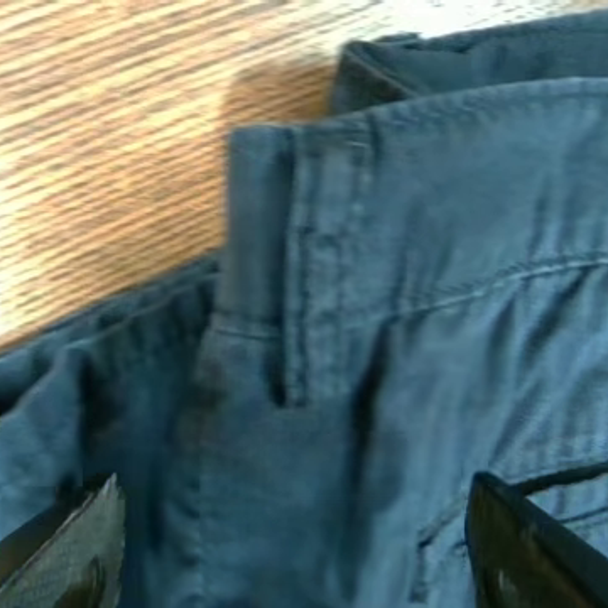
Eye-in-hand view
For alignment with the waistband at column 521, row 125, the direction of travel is right.
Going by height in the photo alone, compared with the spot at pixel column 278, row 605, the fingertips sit higher.
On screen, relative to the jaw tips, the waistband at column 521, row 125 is higher.
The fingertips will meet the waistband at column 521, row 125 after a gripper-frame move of 4.3 cm to the right, 5.7 cm up and 3.8 cm forward.
